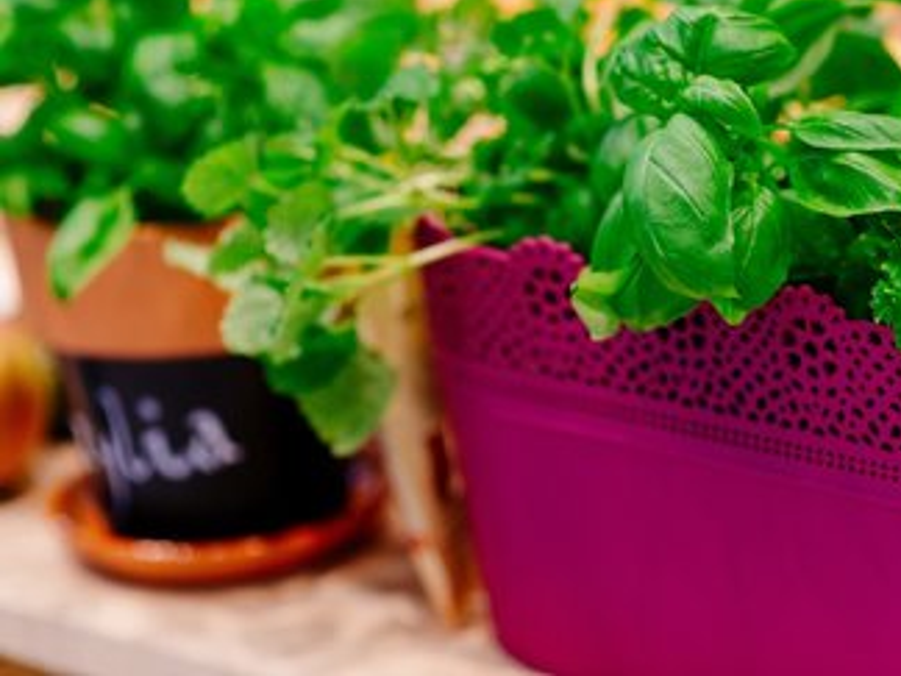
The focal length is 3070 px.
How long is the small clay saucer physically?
10.7 centimetres.
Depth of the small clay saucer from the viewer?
109.8 centimetres.
